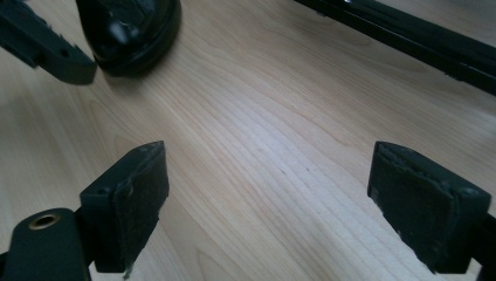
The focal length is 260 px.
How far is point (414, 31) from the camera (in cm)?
20.9
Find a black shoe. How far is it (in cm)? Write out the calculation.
Location: (135, 49)
Opposite edges: (87, 38), (173, 38)
Apparent size = 173 - 87 = 86 px
Real size ≈ 7.5 cm
Depth = focal length * real size / apparent size = 260 * 7.5 / 86 = 22.7 cm
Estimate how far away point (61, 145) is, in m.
0.233
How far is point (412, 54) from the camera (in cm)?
21.1
